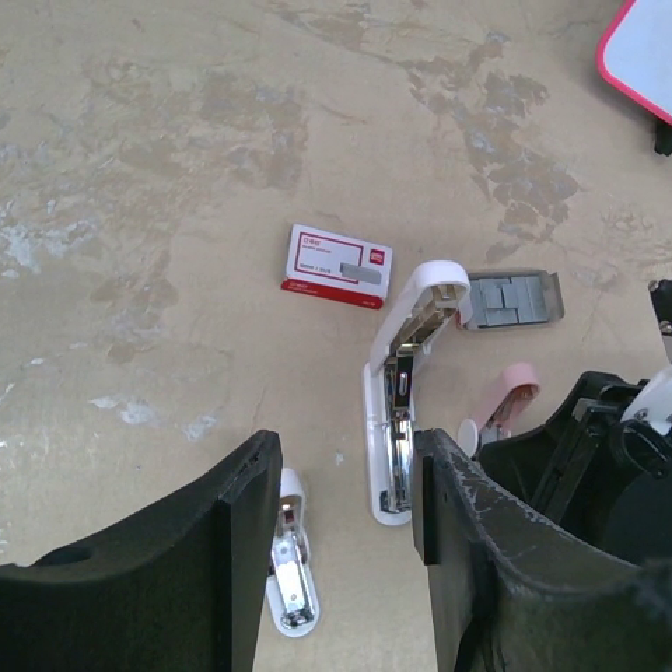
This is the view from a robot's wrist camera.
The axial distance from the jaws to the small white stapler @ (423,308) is 14.4 centimeters.
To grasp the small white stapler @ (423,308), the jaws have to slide right.
